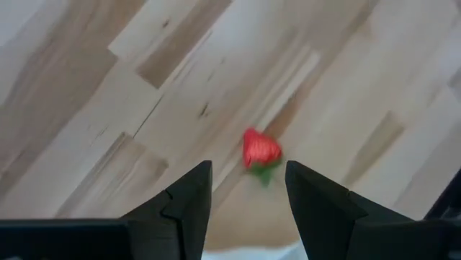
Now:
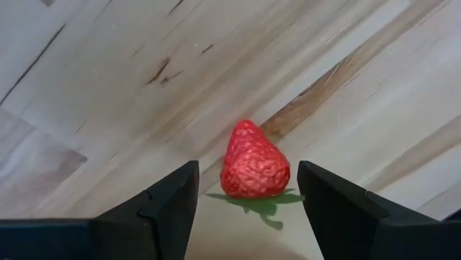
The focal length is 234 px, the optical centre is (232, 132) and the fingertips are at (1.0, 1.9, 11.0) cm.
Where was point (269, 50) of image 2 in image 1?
[258, 88]
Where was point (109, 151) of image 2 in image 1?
[180, 158]
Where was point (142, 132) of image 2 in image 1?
[197, 144]
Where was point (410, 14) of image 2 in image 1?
[324, 60]
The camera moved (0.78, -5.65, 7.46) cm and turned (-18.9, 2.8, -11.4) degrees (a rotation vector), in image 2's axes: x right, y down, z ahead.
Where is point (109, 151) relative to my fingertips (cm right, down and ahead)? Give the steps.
In image 1: (180, 158)
Lens distortion: small
Without the rotation = (180, 158) rotated by (18.9, -2.8, 11.4) degrees = (170, 68)
Parallax in y = 68 − 151 = -83 px
Pixels from centre = 68 − 132 = -64 px
Depth = (focal length × move down − pixels from centre × move ahead) / parallax = (234 × (-5.65) − (-64) × 7.46) / (-83) = (-1322.1 − (-477.44)) / (-83) = -844.66 / (-83) = 10.2 cm
Right of the camera = (x − centre x) × depth / focal length = (109 − 232) × 10.2 / 234 = -5.4 cm
Down from the camera = (y − centre y) × depth / focal length = (151 − 132) × 10.2 / 234 = 0.8 cm
Offset = (right, down, depth) − fingertips = (-5.4, 0.8, 10.2) − (1.0, 1.9, 11.0) = (-6.4, -1.1, -0.8) cm
Between the fingers? no
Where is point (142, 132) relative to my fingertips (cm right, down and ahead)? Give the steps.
In image 1: (197, 144)
Lens distortion: small
Without the rotation = (197, 144) rotated by (18.9, -2.8, 11.4) degrees = (190, 56)
Parallax in y = 56 − 132 = -76 px
Pixels from centre = 56 − 132 = -76 px
Depth = (focal length × move down − pixels from centre × move ahead) / parallax = (234 × (-5.65) − (-76) × 7.46) / (-76) = (-1322.1 − (-566.96)) / (-76) = -755.14 / (-76) = 9.9 cm
Right of the camera = (x − centre x) × depth / focal length = (142 − 232) × 9.9 / 234 = -3.8 cm
Down from the camera = (y − centre y) × depth / focal length = (132 − 132) × 9.9 / 234 = 0.0 cm
Offset = (right, down, depth) − fingertips = (-3.8, 0.0, 9.9) − (1.0, 1.9, 11.0) = (-4.8, -1.9, -1.1) cm
Between the fingers? no
